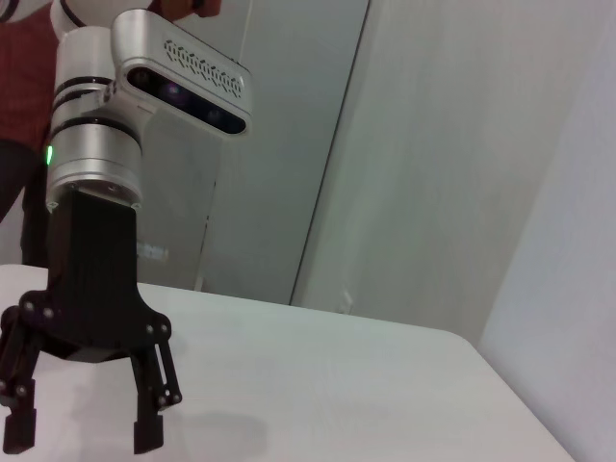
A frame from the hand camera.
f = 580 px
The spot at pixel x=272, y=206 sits 56.5 in from the camera.
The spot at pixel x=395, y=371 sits 24.7 in from the camera.
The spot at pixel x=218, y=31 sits 49.8 in from the camera.
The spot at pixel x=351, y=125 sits 53.4 in from the camera.
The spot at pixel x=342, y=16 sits 51.9 in from the camera.
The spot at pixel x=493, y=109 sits 33.8 in from the camera.
